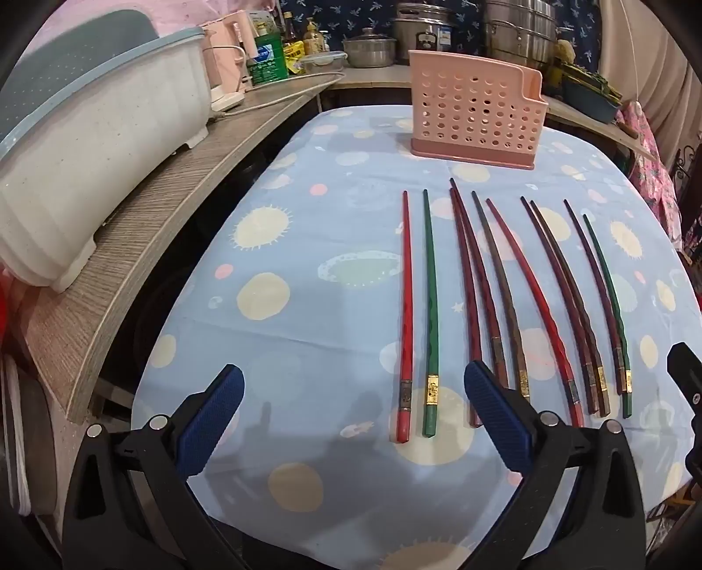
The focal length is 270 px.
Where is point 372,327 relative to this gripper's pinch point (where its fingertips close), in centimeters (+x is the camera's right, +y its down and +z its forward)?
(1.5, -0.5, 5.9)

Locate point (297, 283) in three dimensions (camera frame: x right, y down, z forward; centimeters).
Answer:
(-4.5, -0.1, 22.0)

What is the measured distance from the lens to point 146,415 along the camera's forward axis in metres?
0.156

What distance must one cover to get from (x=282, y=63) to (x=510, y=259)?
2.570ft

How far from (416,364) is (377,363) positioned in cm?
2.6

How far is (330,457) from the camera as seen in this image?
0.139 meters

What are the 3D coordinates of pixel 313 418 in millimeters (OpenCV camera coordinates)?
(-24, 85, 155)

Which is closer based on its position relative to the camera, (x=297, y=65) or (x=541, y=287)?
(x=541, y=287)

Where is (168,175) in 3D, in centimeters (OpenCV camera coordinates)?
(-23.6, -14.0, 26.8)

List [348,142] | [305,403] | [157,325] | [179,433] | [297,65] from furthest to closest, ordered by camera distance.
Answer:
[297,65] > [157,325] > [348,142] > [305,403] > [179,433]

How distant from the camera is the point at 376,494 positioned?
4.79 inches

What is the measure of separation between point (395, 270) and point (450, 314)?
58 mm

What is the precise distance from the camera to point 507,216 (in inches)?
9.49

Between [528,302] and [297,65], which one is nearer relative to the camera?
[528,302]

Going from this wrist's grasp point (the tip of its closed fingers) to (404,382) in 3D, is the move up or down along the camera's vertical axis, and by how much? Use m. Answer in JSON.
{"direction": "down", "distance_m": 0.027}

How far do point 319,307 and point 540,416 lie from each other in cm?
16.6

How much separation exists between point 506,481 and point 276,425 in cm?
15.2

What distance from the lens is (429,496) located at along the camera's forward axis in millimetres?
117

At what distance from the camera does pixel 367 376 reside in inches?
6.65

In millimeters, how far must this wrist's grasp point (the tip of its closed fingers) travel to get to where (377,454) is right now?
69

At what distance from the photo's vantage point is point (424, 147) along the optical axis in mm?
319

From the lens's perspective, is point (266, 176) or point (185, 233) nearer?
point (266, 176)

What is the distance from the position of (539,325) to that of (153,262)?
32.2 cm

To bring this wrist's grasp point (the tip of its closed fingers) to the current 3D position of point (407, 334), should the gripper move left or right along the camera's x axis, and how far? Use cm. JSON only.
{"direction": "right", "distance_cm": 3.8}

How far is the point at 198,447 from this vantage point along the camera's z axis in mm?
64

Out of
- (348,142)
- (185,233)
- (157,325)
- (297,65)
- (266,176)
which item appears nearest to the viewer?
(266,176)

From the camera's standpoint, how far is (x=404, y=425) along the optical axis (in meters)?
0.144
